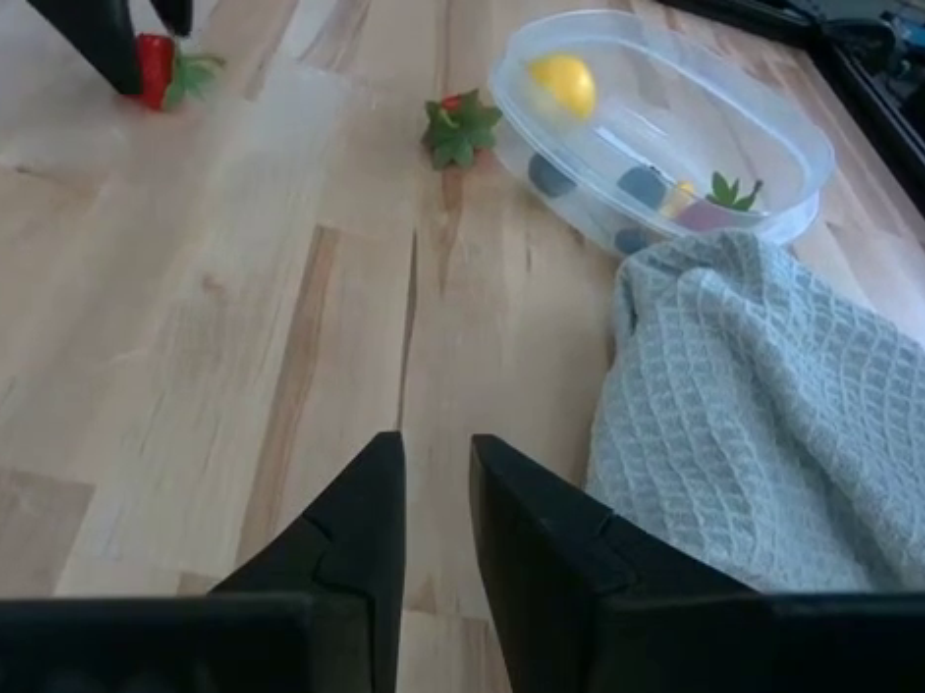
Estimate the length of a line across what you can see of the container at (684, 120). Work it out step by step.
Physical size ≈ 16.2 cm
Edge pixels: (500, 59), (802, 231)
Apparent size = sqrt((802 - 500)^2 + (231 - 59)^2) = 348 px
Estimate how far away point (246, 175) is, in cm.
28.4
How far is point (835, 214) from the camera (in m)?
0.407
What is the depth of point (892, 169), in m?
0.472
